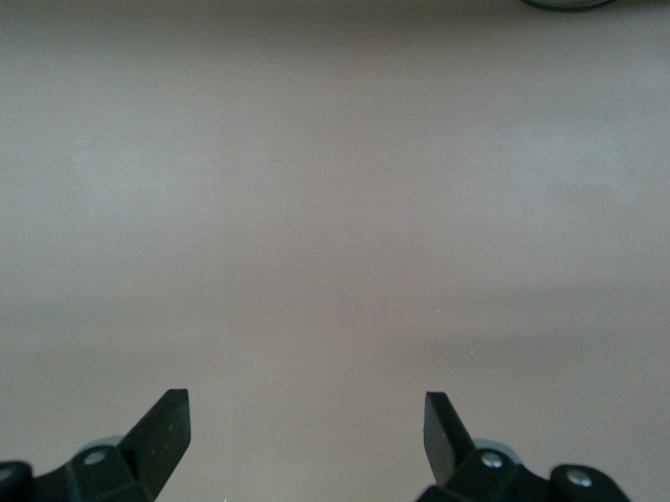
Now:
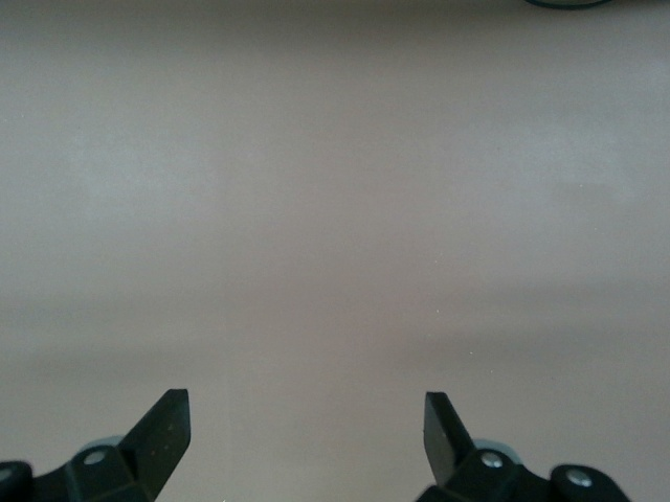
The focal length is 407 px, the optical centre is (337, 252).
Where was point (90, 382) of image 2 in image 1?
[93, 380]
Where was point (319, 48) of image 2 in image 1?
[321, 50]
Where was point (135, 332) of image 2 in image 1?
[138, 331]
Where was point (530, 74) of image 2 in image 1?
[530, 76]
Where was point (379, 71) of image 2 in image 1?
[380, 73]
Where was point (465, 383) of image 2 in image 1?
[465, 382]
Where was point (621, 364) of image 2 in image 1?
[621, 364]
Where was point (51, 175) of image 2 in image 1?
[55, 175]
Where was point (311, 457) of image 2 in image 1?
[312, 456]
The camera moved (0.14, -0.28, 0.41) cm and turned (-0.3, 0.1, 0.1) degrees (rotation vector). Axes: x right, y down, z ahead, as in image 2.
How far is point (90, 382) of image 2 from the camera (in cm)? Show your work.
Same point in image 1: (93, 380)
Lens distortion: small
With the camera's turn undone = (93, 380) rotated by (0.3, -0.1, -0.1) degrees = (93, 378)
Shift in y = 378 - 382 = -4 px, too small to triangulate
Depth by eye ≈ 58.2 cm
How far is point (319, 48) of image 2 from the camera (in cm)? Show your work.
Same point in image 1: (321, 50)
Lens distortion: small
With the camera's turn undone = (321, 50) rotated by (0.3, -0.1, -0.1) degrees = (320, 47)
Shift in x = 320 - 319 = 1 px, too small to triangulate
Depth by eye ≈ 54.2 cm
